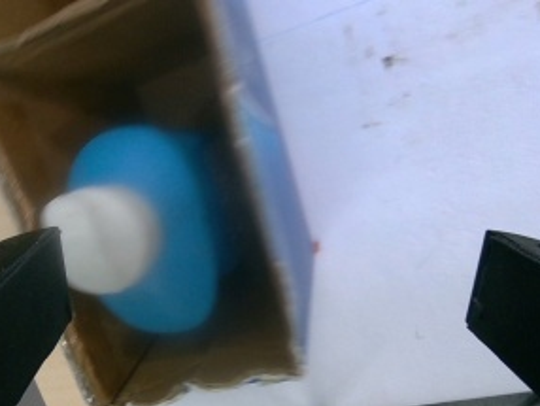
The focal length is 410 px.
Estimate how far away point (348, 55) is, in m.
0.269
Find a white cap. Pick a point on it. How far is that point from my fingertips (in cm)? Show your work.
Where the fingertips would meet: at (264, 250), depth: about 11.2 cm
White cap: at (142, 235), depth: about 12.4 cm
Forward = object depth - fingertip depth = 12.4 - 11.2 = 1.2 cm
Right of the fingertips: about -3.6 cm
Down from the fingertips: about -0.4 cm
Distance = sqrt(forward^2 + right^2 + down^2) = sqrt(1.2^2 + (-3.6)^2 + (-0.4)^2) = 3.8 cm
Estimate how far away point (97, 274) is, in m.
0.121
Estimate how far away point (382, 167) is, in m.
0.281
